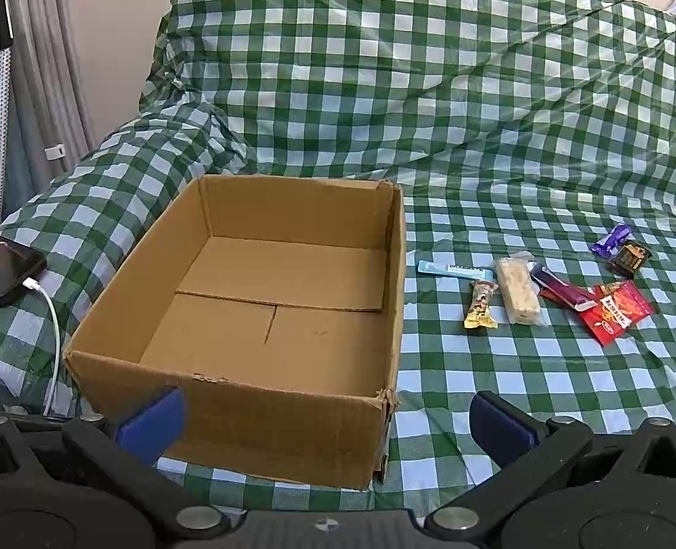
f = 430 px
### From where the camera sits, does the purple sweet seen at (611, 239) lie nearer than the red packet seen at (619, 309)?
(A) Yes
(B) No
B

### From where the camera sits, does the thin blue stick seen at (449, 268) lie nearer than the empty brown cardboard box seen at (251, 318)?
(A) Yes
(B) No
B

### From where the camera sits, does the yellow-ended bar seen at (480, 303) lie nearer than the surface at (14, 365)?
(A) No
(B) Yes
A

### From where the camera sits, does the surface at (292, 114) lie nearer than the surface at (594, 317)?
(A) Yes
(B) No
B

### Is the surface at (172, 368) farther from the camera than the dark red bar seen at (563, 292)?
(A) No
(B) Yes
A

